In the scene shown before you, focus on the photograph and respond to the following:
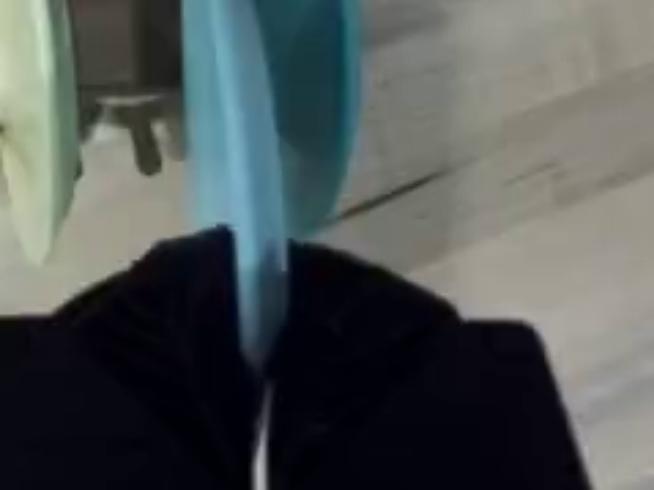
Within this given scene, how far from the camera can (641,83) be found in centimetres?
39.5

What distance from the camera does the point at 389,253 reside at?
396mm

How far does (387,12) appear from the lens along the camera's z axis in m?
0.360

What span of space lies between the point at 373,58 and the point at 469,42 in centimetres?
3.7

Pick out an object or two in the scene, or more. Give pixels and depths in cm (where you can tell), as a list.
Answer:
- light blue plate [223,124]
- small pale wooden dish rack [124,15]: 33.5 cm

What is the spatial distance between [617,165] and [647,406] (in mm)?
116

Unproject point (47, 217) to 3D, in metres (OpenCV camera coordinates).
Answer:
(-0.072, -0.007, 0.255)

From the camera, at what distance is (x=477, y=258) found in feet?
1.334

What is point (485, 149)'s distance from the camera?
38.9 centimetres

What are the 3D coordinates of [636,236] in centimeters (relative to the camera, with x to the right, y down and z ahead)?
(12.5, -0.4, 42.0)

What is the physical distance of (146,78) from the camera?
343mm

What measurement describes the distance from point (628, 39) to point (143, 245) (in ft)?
0.653

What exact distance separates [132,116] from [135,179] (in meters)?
0.030

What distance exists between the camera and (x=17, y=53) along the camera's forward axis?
28.8cm

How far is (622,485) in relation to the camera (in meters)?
0.470
